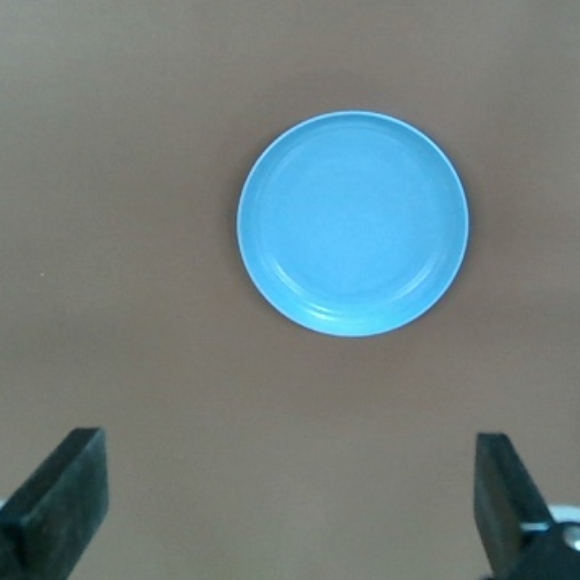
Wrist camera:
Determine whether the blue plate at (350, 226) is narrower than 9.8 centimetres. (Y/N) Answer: N
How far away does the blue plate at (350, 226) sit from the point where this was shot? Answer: Close to 55 centimetres.
